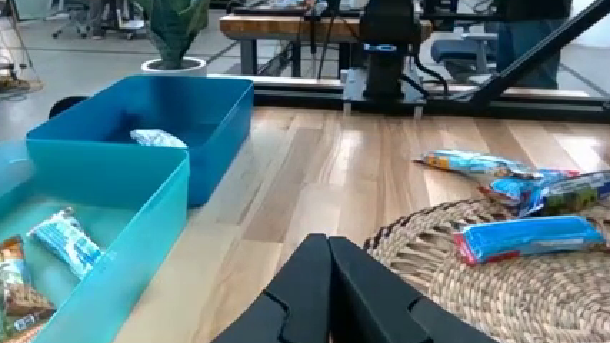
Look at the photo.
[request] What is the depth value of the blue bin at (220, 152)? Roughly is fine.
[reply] ~50 centimeters
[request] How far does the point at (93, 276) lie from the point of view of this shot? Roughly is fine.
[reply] ~27 centimeters
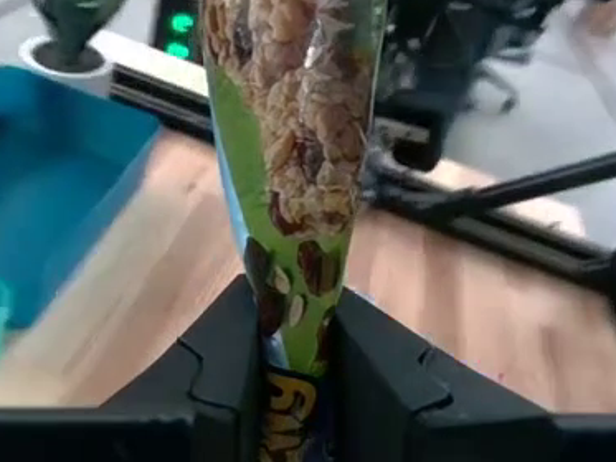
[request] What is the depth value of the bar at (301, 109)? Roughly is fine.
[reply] ~8 centimeters
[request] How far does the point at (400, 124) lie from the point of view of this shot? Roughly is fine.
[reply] ~45 centimeters
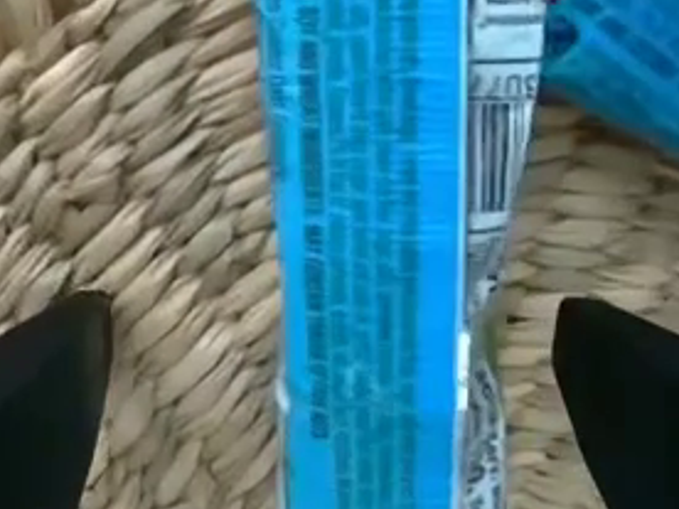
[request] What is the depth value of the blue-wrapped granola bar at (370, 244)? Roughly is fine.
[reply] ~10 centimeters
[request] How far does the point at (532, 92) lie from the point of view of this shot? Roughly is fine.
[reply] ~10 centimeters
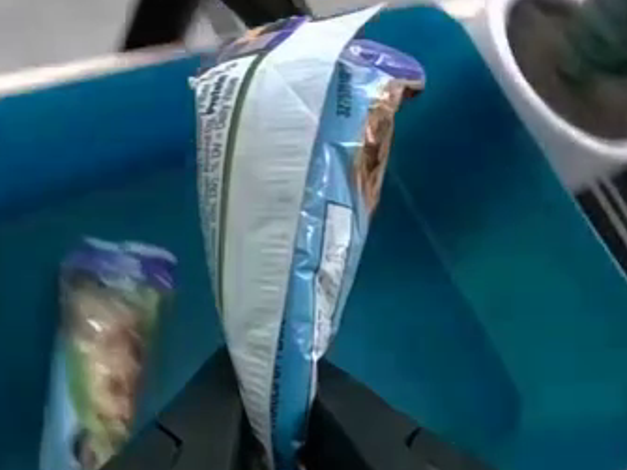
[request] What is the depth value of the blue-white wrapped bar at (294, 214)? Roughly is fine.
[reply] ~9 centimeters
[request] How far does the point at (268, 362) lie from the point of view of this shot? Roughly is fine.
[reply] ~9 centimeters
